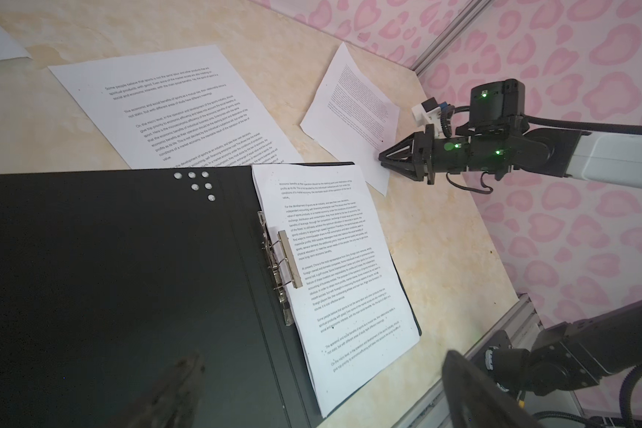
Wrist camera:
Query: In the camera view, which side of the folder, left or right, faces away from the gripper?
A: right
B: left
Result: B: left
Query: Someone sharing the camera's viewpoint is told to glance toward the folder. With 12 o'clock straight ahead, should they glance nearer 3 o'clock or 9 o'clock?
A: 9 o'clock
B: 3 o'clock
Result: A: 9 o'clock
